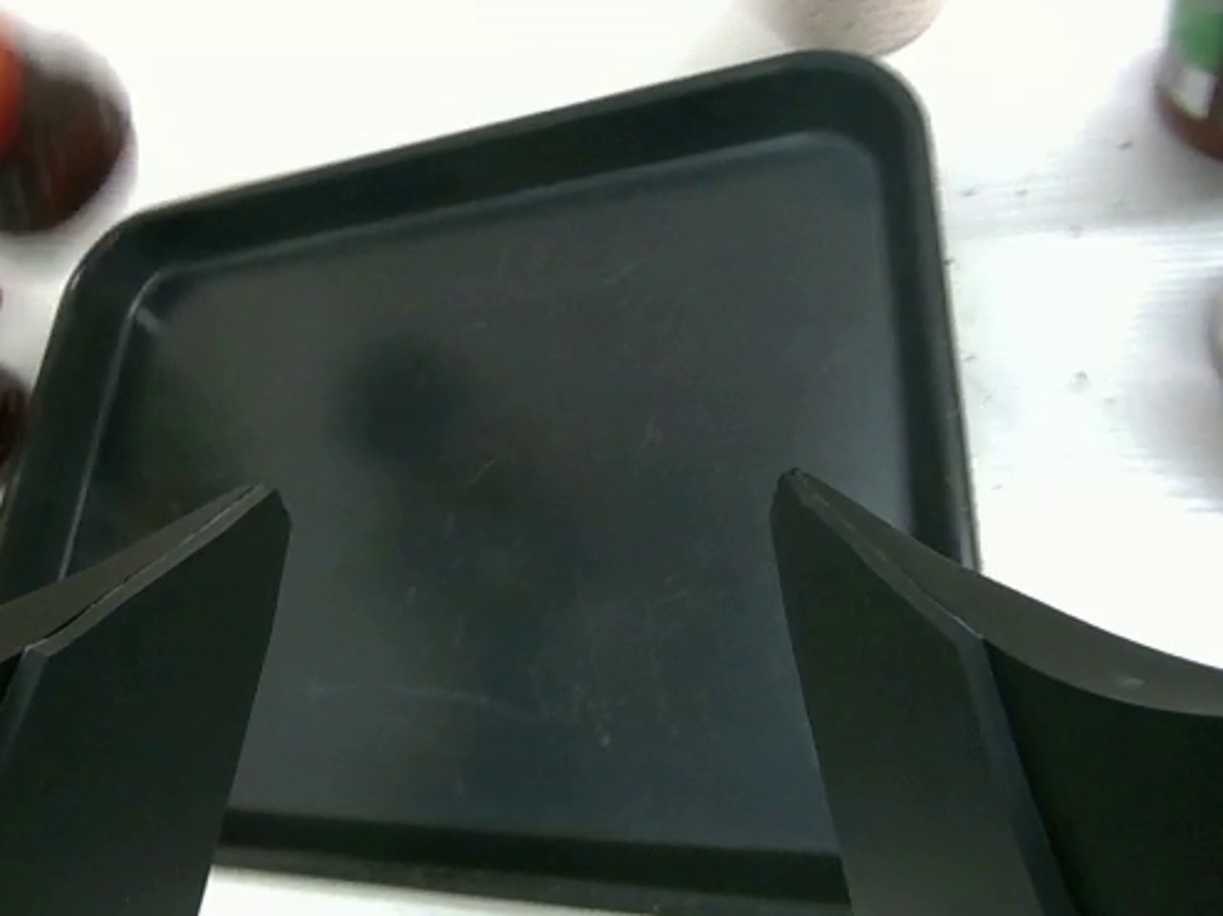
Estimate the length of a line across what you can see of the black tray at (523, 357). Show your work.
Real size ≈ 23.6 cm
Opposite edges: (442, 887), (524, 122)
Apparent size = √((524 − 442)² + (887 − 122)²) = 769 px
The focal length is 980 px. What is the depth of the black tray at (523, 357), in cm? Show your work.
Depth = focal length × real size / apparent size = 980 × 23.6 / 769 = 30.1 cm
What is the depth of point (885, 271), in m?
0.28
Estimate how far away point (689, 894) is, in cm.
22.3
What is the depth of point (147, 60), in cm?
49.9
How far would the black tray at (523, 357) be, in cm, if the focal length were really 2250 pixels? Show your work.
Depth = focal length × real size / apparent size = 2250 × 23.6 / 769 = 69.1 cm
